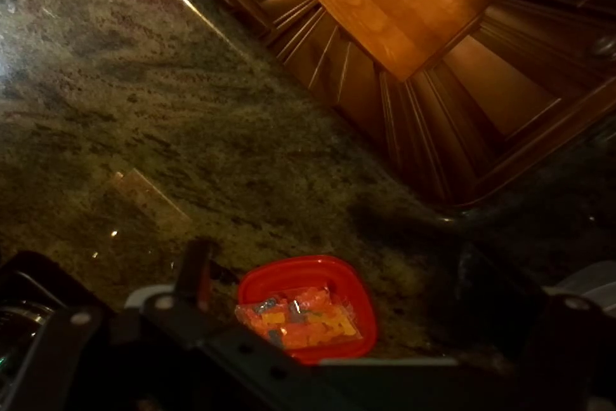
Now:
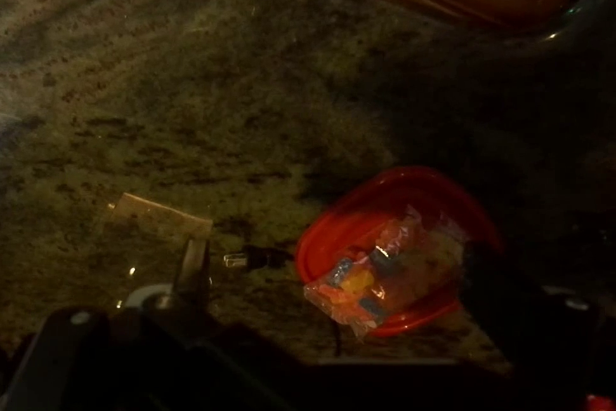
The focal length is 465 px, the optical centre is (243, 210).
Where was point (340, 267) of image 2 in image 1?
[266, 303]
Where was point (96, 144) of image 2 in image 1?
[142, 150]
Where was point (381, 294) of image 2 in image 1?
[285, 333]
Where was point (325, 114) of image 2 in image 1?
[299, 201]
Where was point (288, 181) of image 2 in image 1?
[257, 231]
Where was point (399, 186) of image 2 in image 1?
[326, 268]
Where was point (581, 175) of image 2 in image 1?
[442, 312]
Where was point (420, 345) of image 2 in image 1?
hidden
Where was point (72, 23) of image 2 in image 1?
[166, 74]
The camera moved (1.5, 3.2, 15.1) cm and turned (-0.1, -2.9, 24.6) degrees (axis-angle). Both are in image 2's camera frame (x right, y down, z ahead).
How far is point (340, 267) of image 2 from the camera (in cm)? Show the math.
Same point in image 1: (266, 303)
Lens distortion: small
Without the rotation = (266, 303) rotated by (0.1, 2.9, -24.6) degrees = (326, 280)
Disparity in x = 326 − 340 = -14 px
Pixels from centre = 326 − 243 = 83 px
Depth = (focal length × move right − pixels from centre × move ahead) / disparity = (465 × 1.5 − 83 × 15.1) / (-14) = (697.5 − 1253.3) / (-14) = -555.8 / (-14) = 39.7 cm
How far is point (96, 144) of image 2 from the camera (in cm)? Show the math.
Same point in image 1: (142, 150)
Lens distortion: small
Without the rotation = (142, 150) rotated by (0.1, 2.9, -24.6) degrees = (150, 192)
Disparity in x = 150 − 96 = 54 px
Pixels from centre = 150 − 243 = -93 px
Depth = (focal length × move right − pixels from centre × move ahead) / disparity = (465 × 1.5 − (-93) × 15.1) / 54 = (697.5 − (-1404.3)) / 54 = 2101.8 / 54 = 38.9 cm
